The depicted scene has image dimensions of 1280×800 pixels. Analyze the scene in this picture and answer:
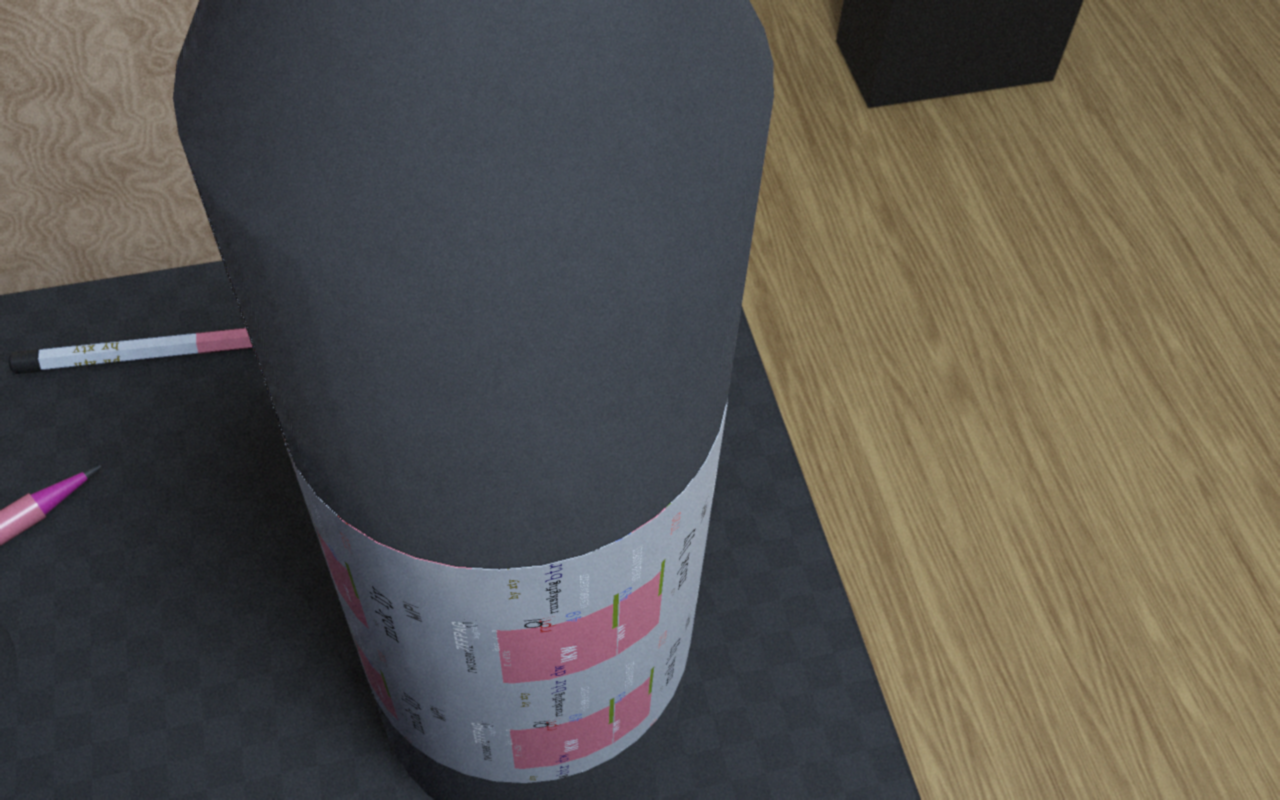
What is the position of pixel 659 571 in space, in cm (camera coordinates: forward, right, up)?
(26.3, 0.4, -3.4)

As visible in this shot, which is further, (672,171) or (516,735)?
(516,735)

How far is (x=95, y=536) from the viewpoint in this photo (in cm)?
40.9

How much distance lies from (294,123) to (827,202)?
131.9 centimetres

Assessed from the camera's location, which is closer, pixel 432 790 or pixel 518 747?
pixel 518 747

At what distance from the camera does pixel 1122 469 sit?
126.3cm

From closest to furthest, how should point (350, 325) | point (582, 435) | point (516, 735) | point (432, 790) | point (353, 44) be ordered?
1. point (353, 44)
2. point (350, 325)
3. point (582, 435)
4. point (516, 735)
5. point (432, 790)

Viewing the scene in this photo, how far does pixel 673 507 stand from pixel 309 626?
0.616 feet

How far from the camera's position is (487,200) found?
0.17 m

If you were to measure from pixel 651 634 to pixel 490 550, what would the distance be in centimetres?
6.9

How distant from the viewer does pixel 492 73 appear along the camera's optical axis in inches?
6.22

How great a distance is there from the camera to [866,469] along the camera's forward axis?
1.25 meters

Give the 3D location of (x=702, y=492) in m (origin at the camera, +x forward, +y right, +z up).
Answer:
(0.259, 0.012, -0.018)

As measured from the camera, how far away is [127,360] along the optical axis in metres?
0.44

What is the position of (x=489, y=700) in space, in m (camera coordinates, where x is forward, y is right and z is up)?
(0.285, -0.033, -0.065)

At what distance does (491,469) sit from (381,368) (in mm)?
28

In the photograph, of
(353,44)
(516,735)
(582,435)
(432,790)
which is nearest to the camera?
(353,44)

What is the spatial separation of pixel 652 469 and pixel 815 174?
128.8 cm

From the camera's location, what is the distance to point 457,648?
0.26 metres

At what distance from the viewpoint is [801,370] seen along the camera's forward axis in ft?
4.32

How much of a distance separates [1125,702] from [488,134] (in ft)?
3.61

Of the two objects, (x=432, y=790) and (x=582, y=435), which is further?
(x=432, y=790)

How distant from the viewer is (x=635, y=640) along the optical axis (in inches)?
11.09
